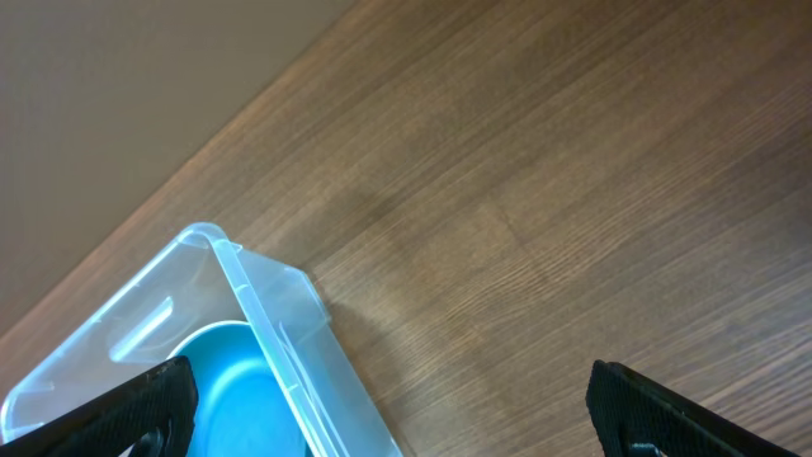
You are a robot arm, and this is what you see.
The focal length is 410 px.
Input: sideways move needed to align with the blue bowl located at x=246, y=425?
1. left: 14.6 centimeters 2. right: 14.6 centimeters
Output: 1.
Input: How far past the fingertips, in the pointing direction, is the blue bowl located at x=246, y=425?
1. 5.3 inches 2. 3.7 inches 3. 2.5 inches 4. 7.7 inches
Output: 4.
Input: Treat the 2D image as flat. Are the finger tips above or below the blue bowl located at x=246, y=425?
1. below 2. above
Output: 2.
